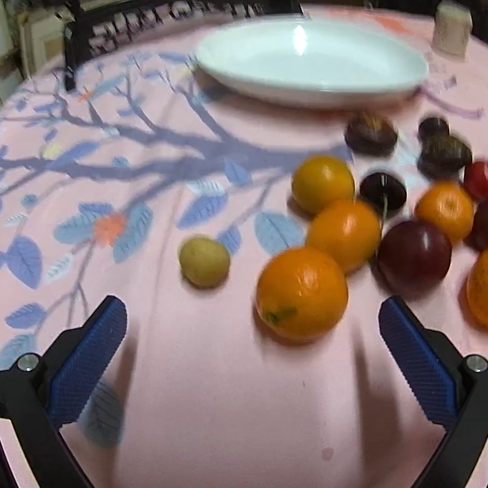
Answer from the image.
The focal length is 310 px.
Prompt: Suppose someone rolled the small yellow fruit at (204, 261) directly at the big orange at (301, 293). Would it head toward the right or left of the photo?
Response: right

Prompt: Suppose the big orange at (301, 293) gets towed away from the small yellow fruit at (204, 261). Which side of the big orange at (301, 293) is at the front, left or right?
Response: right

